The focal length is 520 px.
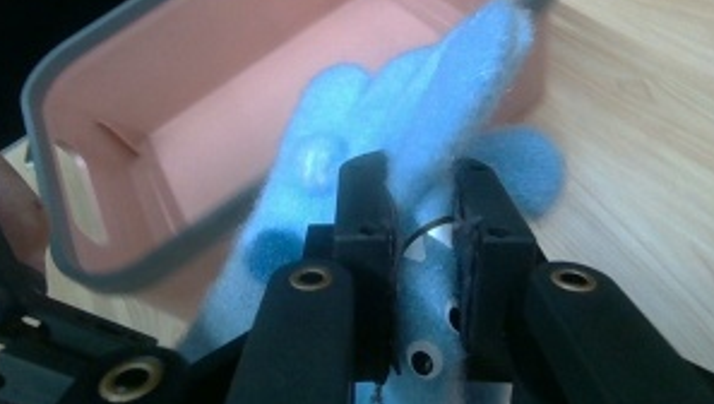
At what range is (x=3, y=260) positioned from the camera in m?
0.080

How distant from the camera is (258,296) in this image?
0.295ft

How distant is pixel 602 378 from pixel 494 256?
0.94 inches

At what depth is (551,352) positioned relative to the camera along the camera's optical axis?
62mm

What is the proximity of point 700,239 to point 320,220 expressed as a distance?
210 mm

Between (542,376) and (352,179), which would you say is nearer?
(542,376)

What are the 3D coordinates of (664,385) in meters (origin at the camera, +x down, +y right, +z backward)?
(0.018, 0.031, -0.052)

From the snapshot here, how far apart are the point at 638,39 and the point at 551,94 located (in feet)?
0.203

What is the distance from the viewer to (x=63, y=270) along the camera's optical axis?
8.44 inches

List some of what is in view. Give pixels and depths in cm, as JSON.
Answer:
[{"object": "tub", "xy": [215, 90], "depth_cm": 37.9}, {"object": "glove", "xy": [417, 104], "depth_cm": 9.6}]

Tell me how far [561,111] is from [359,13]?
0.170m

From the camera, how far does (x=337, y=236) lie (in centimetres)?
7.6

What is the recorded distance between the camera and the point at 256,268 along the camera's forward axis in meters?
0.092

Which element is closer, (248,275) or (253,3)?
(248,275)

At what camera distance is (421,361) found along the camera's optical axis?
8.1 cm

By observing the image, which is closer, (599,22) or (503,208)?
(503,208)

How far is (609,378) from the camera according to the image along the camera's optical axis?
2.10 inches

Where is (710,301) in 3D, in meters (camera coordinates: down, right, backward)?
(0.041, 0.147, -0.218)
